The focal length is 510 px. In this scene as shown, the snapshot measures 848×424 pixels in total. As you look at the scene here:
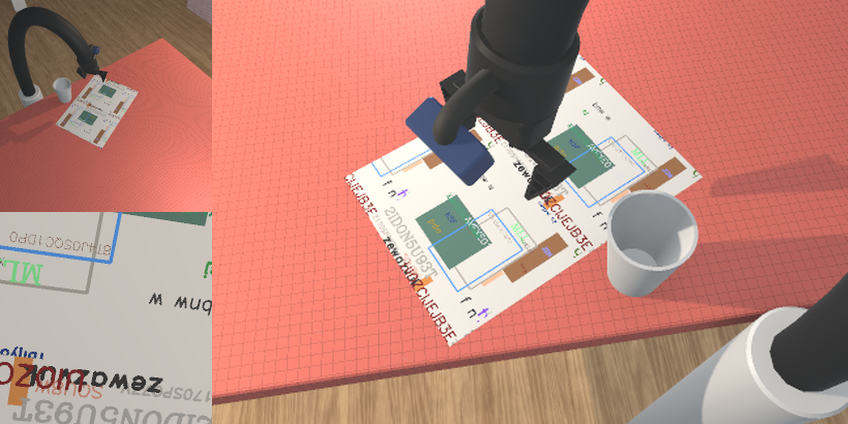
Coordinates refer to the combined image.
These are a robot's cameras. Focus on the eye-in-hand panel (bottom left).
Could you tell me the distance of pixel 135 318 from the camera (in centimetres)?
21.2

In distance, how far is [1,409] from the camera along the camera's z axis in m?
0.21

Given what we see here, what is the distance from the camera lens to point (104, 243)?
0.20 m

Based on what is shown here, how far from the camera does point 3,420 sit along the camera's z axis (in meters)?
0.22

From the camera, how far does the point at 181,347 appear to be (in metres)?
0.22

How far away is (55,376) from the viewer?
0.21 metres

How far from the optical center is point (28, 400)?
0.707ft

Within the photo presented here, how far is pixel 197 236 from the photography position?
0.675 ft

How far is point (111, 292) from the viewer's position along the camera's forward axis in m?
0.21
